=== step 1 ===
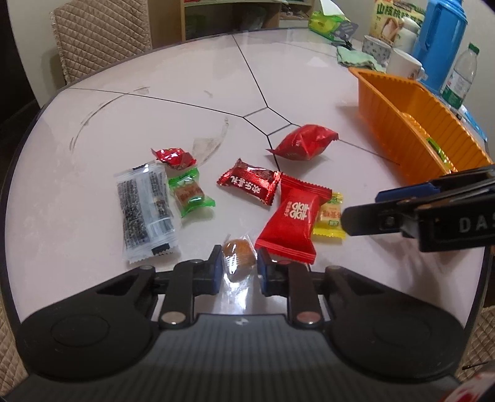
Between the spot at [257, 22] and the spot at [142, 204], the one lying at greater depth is the spot at [257, 22].
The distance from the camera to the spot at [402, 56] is 0.363 metres.
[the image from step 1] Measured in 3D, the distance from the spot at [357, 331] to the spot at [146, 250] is 0.148 metres.
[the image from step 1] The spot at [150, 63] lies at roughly 0.386 metres from the camera.
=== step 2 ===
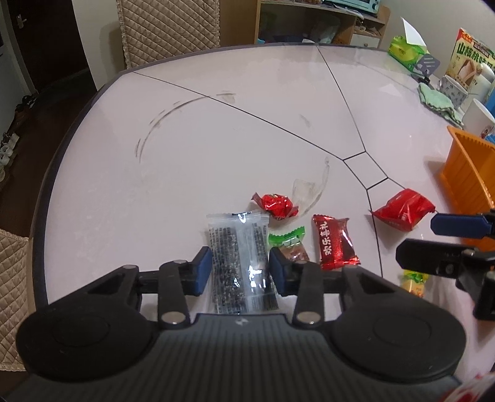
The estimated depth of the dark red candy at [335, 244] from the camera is 0.175 metres.
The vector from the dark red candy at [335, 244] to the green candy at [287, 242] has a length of 0.043 metres.
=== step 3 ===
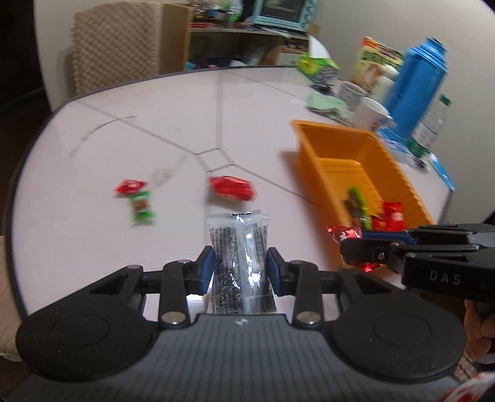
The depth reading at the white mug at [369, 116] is 0.503 metres.
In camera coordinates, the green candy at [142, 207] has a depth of 0.282 metres.
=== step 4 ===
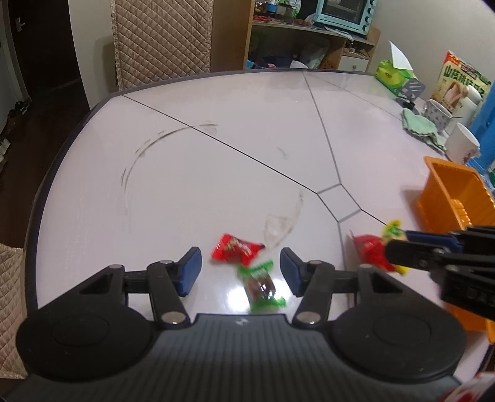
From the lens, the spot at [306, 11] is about 0.898 metres away.
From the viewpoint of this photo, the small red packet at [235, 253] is 0.197 metres away.
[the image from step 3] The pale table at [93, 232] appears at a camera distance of 0.259 metres.
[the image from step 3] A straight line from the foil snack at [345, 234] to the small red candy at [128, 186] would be 0.272 metres long.
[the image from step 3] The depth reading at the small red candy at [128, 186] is 0.293 metres.
